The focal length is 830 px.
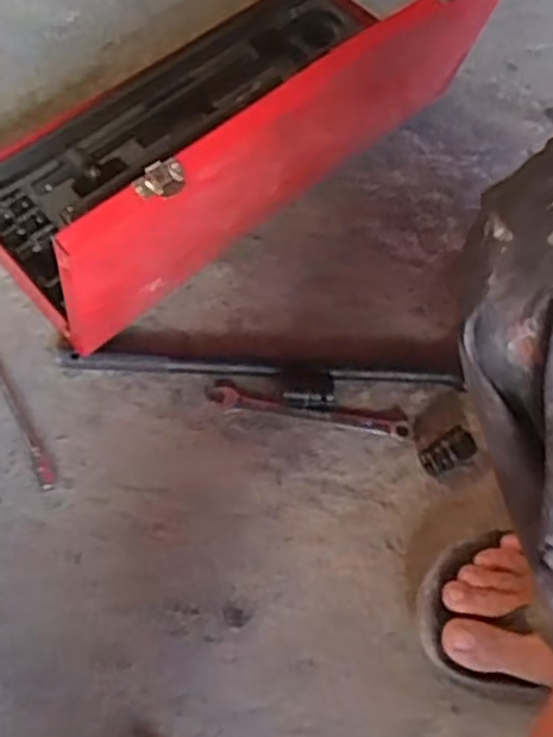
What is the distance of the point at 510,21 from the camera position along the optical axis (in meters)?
0.877

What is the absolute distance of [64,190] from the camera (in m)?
0.690

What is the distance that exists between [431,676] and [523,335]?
0.370 meters

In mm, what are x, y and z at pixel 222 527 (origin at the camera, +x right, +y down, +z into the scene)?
(-40, 115, 625)

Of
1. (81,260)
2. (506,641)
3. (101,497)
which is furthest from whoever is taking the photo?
(101,497)

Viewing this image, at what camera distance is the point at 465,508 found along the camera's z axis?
640 mm

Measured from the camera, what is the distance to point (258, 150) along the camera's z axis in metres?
0.564

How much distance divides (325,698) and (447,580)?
0.375ft

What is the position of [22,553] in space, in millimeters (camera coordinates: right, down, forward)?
(-182, 130, 603)

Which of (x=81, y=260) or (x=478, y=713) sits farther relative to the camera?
(x=478, y=713)

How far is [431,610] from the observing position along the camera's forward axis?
1.939ft

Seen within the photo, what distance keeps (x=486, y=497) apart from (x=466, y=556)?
0.174ft

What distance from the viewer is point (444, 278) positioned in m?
0.732

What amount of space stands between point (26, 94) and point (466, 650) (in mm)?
613

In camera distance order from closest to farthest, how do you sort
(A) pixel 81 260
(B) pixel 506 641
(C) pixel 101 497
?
(A) pixel 81 260
(B) pixel 506 641
(C) pixel 101 497

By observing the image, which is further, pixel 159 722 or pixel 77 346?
pixel 77 346

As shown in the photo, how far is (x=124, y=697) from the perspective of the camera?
1.876 ft

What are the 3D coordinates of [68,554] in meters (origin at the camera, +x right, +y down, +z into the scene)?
(-0.149, 0.131, 0.605)

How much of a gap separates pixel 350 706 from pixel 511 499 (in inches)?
9.17

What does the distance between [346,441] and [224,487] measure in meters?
0.102

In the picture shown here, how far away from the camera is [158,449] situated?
2.120 ft

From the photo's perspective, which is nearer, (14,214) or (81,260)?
(81,260)

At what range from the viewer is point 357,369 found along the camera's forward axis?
0.677 m
